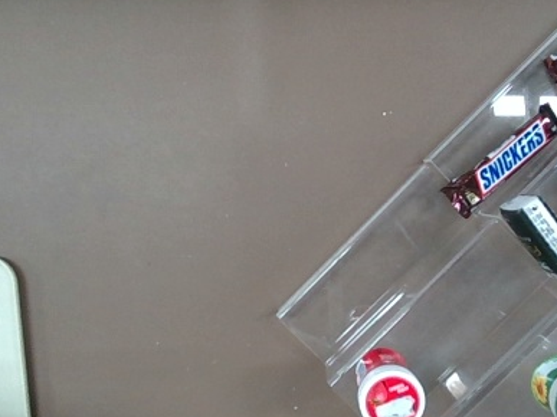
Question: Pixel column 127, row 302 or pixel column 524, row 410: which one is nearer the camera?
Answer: Pixel column 524, row 410.

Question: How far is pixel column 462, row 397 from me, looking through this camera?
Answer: 51.6 cm.

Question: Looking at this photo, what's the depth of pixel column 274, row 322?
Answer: 61.0 cm.

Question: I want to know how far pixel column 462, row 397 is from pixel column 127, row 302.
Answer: 35.7 cm.

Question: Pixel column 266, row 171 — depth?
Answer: 61.0 cm.

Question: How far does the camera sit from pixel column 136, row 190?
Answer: 61.7 cm.

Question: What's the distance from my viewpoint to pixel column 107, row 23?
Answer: 61.9 cm.

